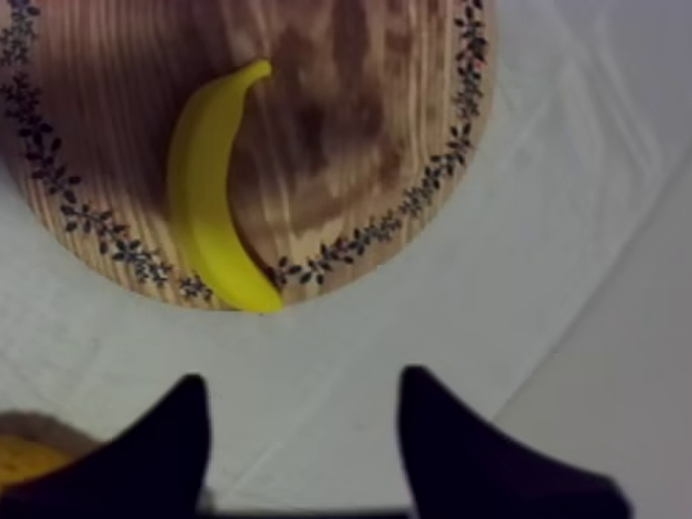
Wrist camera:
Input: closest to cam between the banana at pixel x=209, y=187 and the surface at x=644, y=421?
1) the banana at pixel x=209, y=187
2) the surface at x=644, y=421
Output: 1) the banana at pixel x=209, y=187
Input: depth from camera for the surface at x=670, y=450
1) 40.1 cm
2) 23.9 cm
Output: 1) 40.1 cm
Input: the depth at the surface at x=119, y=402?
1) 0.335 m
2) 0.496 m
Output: 1) 0.335 m
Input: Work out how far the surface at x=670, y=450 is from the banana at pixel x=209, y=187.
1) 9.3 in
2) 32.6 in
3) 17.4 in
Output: 3) 17.4 in
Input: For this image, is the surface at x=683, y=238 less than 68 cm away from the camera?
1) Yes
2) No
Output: 1) Yes
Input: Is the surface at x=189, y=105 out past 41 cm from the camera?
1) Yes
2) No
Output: 2) No
